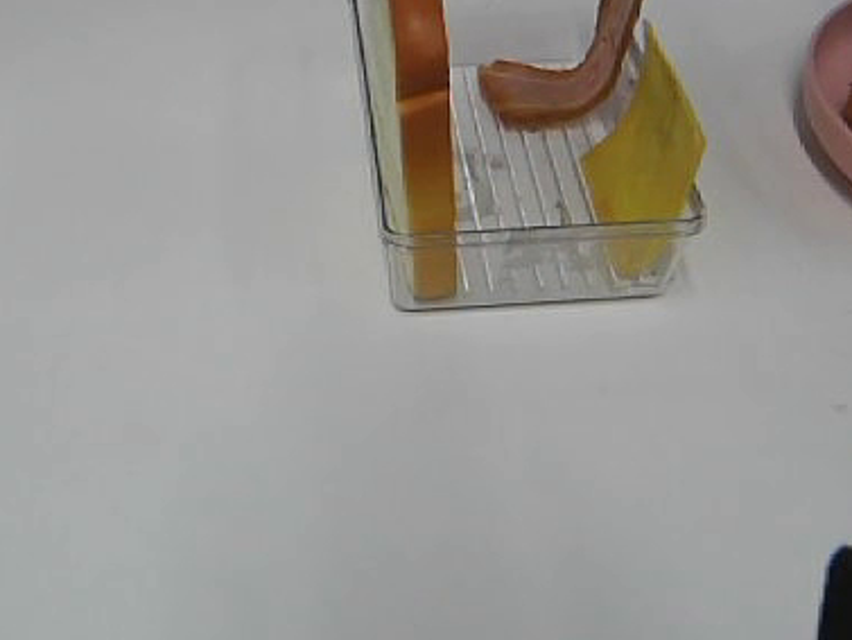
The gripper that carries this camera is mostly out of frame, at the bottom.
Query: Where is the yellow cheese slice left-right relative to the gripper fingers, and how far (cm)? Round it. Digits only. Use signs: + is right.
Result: 13
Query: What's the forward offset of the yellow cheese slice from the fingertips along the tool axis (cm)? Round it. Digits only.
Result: 39
